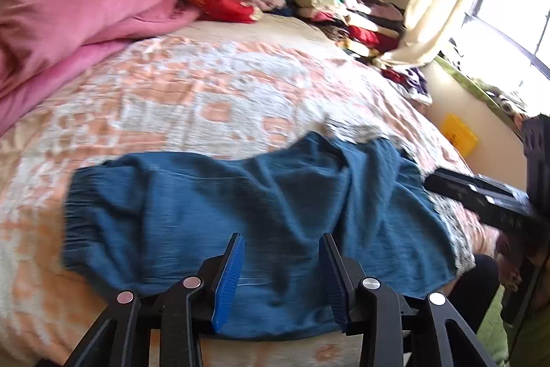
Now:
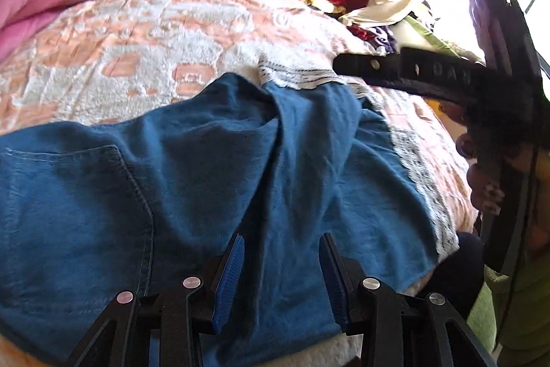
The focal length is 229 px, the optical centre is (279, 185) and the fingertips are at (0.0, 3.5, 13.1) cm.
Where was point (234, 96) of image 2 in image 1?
[316, 149]
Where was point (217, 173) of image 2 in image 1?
[316, 201]
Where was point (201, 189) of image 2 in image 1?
[307, 211]
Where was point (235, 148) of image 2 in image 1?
[325, 186]
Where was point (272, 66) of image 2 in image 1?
[334, 123]
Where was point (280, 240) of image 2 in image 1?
[353, 245]
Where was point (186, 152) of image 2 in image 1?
[293, 187]
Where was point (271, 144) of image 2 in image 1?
[346, 185]
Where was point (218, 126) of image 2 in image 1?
[314, 171]
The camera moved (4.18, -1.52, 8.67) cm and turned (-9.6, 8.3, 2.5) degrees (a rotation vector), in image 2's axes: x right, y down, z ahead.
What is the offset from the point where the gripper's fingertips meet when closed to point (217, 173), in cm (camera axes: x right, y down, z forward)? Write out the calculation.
In image 1: (316, 201)
Lens distortion: small
Without the rotation = (316, 201) rotated by (9.6, -8.3, -2.5) degrees = (282, 162)
Shift in x = 282 - 217 = 65 px
Pixels from centre = 282 - 279 = 3 px
Depth = (focal length * move right - pixels from centre * move ahead) / shift = (229 * 4.18 - 3 * 8.67) / 65 = (957.22 - 26.01) / 65 = 931.21 / 65 = 14.3 cm
Right of the camera = (x - centre x) * depth / focal length = (217 - 279) * 14.3 / 229 = -3.9 cm
Down from the camera = (y - centre y) * depth / focal length = (173 - 185) * 14.3 / 229 = -0.7 cm
From the fingertips = (right, down, depth) - fingertips = (-3.9, -0.7, 14.3) - (0.0, 3.5, 13.1) = (-3.9, -4.2, 1.2) cm
Between the fingers? no
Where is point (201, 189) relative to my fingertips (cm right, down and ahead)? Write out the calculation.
In image 1: (307, 211)
Lens distortion: small
Without the rotation = (307, 211) rotated by (9.6, -8.3, -2.5) degrees = (274, 172)
Shift in x = 274 - 201 = 73 px
Pixels from centre = 274 - 279 = -5 px
Depth = (focal length * move right - pixels from centre * move ahead) / shift = (229 * 4.18 - (-5) * 8.67) / 73 = (957.22 - (-43.35)) / 73 = 1000.57 / 73 = 13.7 cm
Right of the camera ≈ -4.9 cm
Down from the camera ≈ 0.3 cm
From the fingertips = (right, down, depth) - fingertips = (-4.9, 0.3, 13.7) - (0.0, 3.5, 13.1) = (-4.9, -3.2, 0.6) cm
Between the fingers? no
